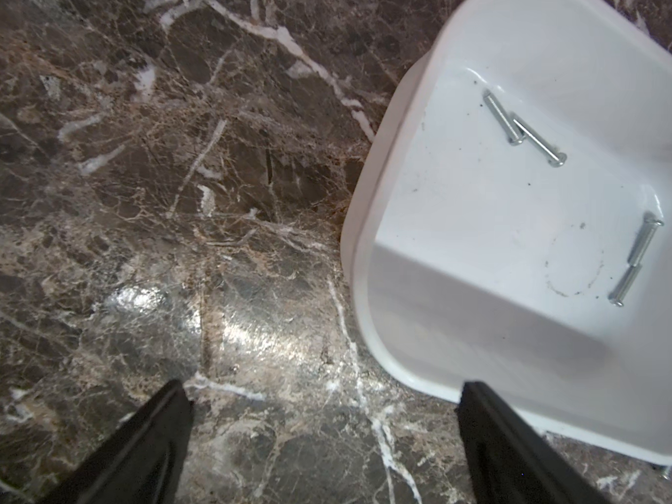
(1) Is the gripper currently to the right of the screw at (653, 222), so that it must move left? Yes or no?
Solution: No.
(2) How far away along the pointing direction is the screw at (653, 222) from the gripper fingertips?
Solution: 14.0cm.
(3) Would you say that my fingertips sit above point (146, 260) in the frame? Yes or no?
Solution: No.
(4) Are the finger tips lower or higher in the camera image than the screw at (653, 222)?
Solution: Lower.
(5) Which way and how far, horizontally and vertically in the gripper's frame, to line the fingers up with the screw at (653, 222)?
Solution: 22.9cm to the right / 2.3cm down.
